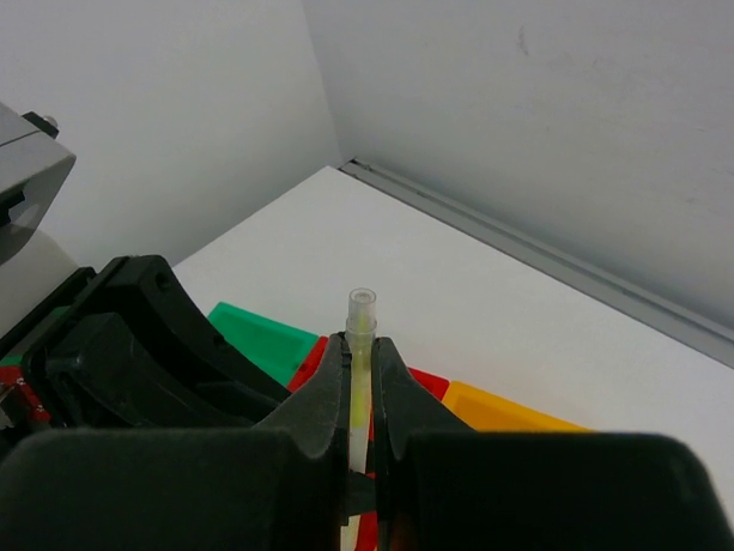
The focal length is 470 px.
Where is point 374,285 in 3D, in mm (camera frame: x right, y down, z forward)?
(8, 12, 547)

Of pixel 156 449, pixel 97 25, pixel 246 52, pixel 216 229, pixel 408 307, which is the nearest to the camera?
pixel 156 449

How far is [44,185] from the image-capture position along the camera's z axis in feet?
0.381

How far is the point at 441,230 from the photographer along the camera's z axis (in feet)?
1.942

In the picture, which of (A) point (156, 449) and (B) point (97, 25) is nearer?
(A) point (156, 449)

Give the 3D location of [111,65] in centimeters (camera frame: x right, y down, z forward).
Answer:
(-31.6, -26.0, 58.0)

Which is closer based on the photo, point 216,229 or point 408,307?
point 408,307

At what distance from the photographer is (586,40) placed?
413 millimetres

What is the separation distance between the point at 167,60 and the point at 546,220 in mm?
532

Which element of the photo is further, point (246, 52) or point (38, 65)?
point (246, 52)

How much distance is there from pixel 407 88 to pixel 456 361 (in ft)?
1.244

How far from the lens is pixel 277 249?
62.9 centimetres

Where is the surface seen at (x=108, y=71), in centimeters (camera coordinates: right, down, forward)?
(-32.1, -25.3, 58.1)

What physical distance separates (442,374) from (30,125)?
1.280 feet

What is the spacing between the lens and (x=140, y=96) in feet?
2.026

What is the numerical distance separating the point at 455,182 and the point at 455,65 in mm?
166

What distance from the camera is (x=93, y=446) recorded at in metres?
0.034

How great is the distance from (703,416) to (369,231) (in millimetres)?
400

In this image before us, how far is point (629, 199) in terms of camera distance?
469mm

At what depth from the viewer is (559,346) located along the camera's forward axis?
44.5 cm

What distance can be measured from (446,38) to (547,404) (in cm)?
40.7

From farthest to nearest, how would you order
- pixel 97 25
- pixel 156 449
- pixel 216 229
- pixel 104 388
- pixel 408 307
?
pixel 216 229 → pixel 97 25 → pixel 408 307 → pixel 104 388 → pixel 156 449

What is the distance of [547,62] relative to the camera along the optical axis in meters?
0.454
